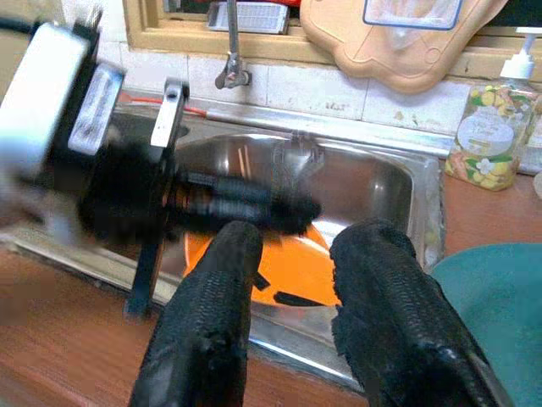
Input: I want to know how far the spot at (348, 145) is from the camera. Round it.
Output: roughly 55 cm
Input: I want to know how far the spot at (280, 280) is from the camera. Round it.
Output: roughly 45 cm
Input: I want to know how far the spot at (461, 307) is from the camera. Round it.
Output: roughly 21 cm
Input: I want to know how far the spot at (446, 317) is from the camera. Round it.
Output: roughly 6 cm
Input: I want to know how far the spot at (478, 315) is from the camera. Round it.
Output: roughly 21 cm
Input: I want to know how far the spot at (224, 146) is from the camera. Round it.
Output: roughly 59 cm
